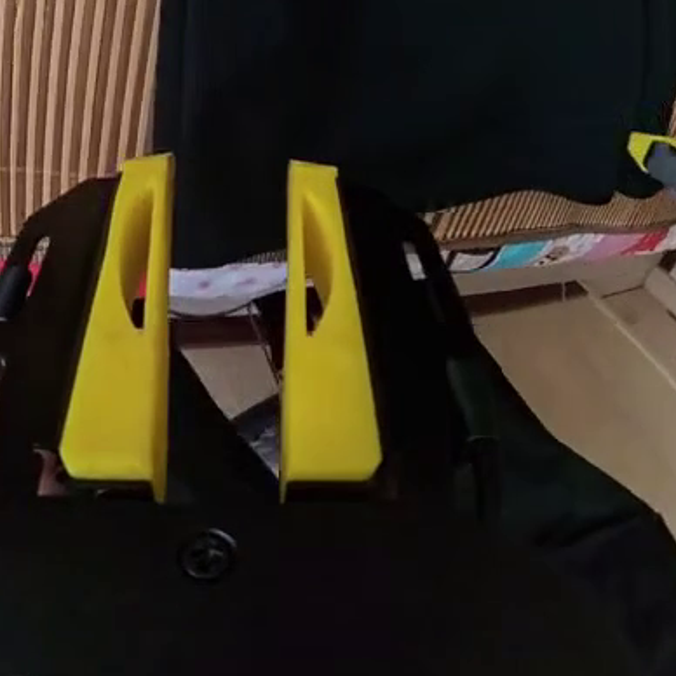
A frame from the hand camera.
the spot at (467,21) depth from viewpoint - 0.213 m.
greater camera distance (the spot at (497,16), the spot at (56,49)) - The spot at (497,16).
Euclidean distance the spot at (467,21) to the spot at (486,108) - 0.057 m.
